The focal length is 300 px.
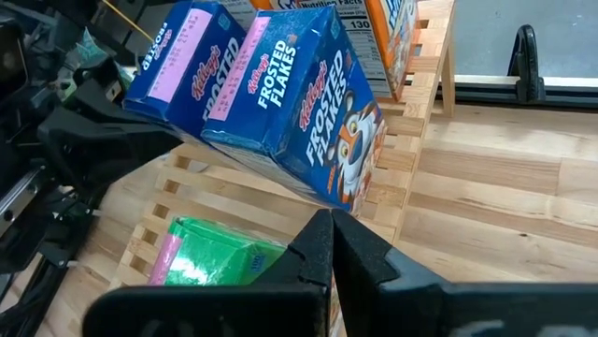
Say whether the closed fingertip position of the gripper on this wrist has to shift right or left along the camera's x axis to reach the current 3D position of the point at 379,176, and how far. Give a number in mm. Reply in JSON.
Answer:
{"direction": "right", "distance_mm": 44}

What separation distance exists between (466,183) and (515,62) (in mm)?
165

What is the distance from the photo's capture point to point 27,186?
18.4cm

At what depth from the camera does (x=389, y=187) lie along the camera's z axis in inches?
8.48

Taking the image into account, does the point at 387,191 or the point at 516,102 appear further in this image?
the point at 516,102

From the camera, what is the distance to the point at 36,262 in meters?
0.646

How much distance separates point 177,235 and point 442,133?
1.152ft

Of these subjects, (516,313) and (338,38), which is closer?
(516,313)

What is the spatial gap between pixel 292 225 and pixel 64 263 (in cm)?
61.0

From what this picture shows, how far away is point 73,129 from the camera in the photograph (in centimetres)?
19.1

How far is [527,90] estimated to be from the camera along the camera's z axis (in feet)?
1.083

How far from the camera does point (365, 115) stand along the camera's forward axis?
0.610ft

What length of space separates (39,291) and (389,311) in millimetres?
789

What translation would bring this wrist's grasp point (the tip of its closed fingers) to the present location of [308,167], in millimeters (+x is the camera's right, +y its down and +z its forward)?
(-8, -19, 33)

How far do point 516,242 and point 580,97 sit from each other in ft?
0.556

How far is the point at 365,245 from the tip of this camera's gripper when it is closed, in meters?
0.034

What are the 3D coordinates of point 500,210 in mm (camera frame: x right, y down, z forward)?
(212, 45, 326)

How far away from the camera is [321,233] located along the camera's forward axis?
83 millimetres

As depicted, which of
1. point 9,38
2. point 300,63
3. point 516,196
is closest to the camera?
point 300,63

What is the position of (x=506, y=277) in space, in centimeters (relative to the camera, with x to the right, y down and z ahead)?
(20.4, 11.0, 30.3)

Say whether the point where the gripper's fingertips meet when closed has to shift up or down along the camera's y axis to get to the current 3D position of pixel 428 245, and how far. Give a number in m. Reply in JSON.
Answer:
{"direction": "down", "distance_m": 0.069}

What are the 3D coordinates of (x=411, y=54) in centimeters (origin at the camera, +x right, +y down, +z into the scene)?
(8.3, -8.8, 23.4)

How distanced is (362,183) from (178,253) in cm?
12.8

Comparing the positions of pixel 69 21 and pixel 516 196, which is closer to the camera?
pixel 516 196

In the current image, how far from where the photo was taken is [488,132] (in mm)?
358

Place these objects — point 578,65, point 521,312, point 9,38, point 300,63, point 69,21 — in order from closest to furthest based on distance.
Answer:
1. point 521,312
2. point 300,63
3. point 9,38
4. point 578,65
5. point 69,21

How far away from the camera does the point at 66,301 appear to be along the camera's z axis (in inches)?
23.02
